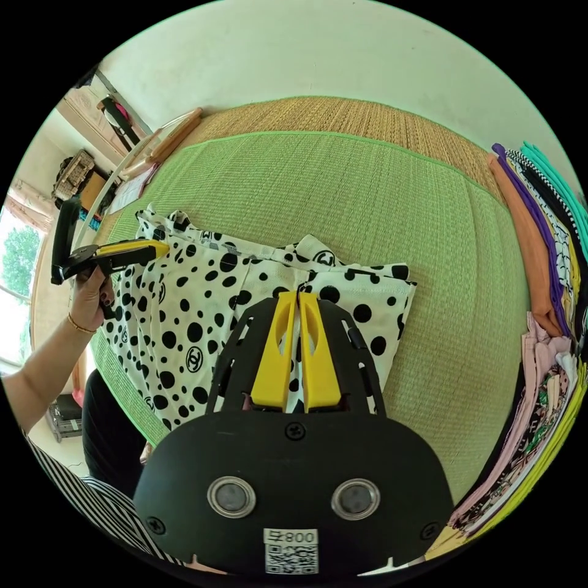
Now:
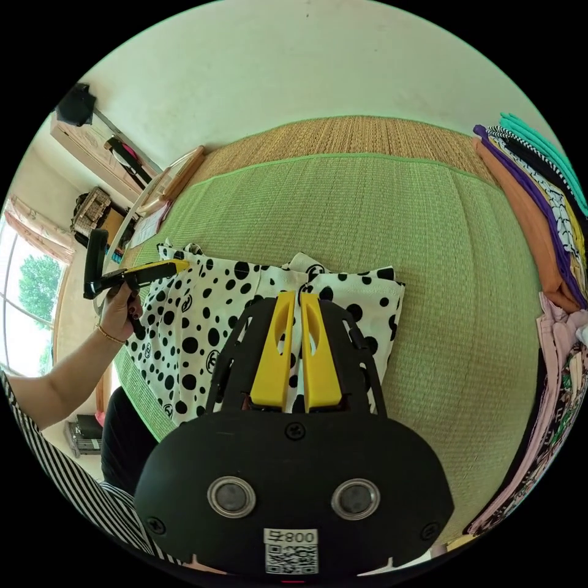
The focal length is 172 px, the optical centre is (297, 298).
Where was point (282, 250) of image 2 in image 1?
[286, 228]
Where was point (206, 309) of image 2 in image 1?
moved
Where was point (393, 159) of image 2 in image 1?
[410, 154]
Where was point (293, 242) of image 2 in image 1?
[299, 221]
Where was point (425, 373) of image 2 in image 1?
[423, 373]
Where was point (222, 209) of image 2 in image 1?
[217, 175]
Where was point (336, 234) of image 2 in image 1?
[348, 220]
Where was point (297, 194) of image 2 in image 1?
[307, 170]
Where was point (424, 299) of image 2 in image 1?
[430, 301]
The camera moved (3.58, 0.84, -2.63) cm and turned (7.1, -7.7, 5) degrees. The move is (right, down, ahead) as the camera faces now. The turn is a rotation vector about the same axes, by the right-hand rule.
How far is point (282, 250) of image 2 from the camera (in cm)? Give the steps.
Same point in image 1: (286, 228)
Lens distortion: small
Without the rotation = (286, 228) rotated by (-7.1, 7.7, -5) degrees = (304, 252)
Parallax in x = 304 - 282 = 22 px
Pixels from centre = 304 - 297 = 7 px
Depth = (focal length × move right - pixels from centre × move ahead) / parallax = (172 × 3.58 - 7 × (-2.63)) / 22 = (615.76 - (-18.41)) / 22 = 634.17 / 22 = 28.8 cm
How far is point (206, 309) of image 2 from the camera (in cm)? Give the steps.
Same point in image 1: it moved, so can't triangulate
Depth ≈ 28.7 cm
